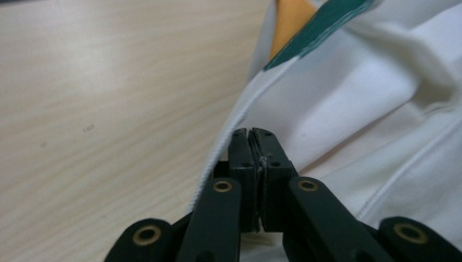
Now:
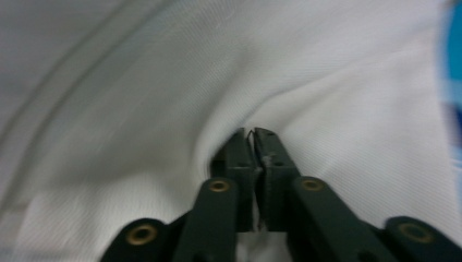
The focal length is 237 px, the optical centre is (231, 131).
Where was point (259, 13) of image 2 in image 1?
out of view
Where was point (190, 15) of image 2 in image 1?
out of view
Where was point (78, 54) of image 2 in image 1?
out of view
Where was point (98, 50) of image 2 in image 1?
out of view
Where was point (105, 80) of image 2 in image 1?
out of view
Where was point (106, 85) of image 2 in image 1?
out of view
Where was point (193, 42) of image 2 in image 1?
out of view
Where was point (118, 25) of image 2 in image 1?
out of view
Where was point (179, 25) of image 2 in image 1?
out of view
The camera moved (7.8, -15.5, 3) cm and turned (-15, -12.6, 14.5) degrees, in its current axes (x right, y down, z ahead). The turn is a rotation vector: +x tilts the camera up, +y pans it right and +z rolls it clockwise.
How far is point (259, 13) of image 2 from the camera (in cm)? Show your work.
Same point in image 1: out of view, so can't triangulate
Estimated depth: about 13.4 cm
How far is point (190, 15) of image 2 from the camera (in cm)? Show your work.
Same point in image 1: out of view, so can't triangulate
Estimated depth: about 13.2 cm
